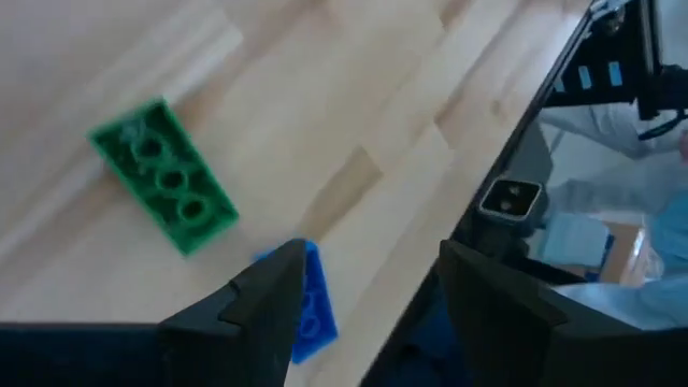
How far is the blue studded brick near 311,303 from where the picture was taken? -> 8.1 inches
From where this photo was taken, how far away is point 114,198? -> 6.3 inches
Between point 367,20 and the small green studded plastic brick near 162,192, which is further from where the shot was taken? -> point 367,20
Give me the range from the camera to point 38,54. -> 5.4 inches
